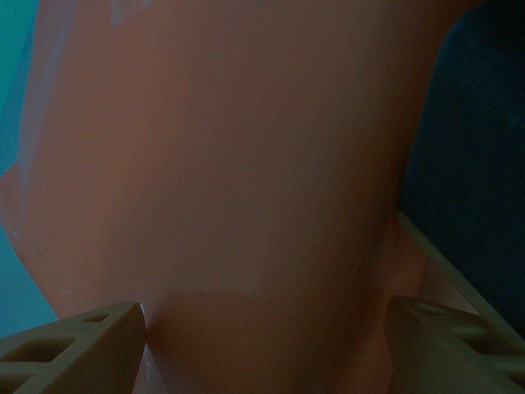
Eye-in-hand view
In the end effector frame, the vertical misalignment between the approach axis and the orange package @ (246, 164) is 0.04 m up.
